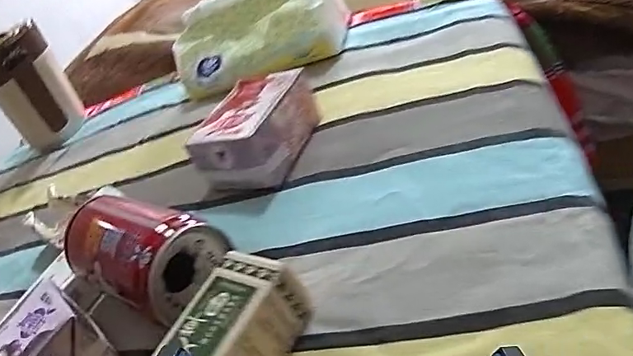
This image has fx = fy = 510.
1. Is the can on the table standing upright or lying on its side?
Lying on its side
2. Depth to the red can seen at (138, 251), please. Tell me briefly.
The red can seen at (138, 251) sits about 7.8 inches away.
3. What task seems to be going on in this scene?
The gripper seems to be handling or sorting small packaged items on a striped tablecloth.
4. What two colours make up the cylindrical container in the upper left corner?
Brown and cream
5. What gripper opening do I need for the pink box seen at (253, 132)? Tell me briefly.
Somewhere near 3.4 inches.
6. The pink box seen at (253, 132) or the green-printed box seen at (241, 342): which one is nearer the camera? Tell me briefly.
The nearer one is the green-printed box.
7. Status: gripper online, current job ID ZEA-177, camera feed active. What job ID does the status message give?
The job ID given is ZEA-177.
